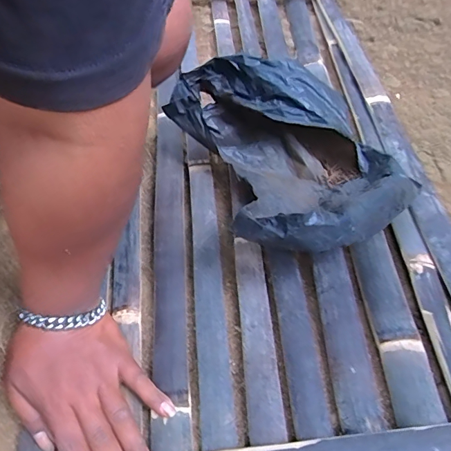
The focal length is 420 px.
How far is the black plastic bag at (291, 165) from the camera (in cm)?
50.3
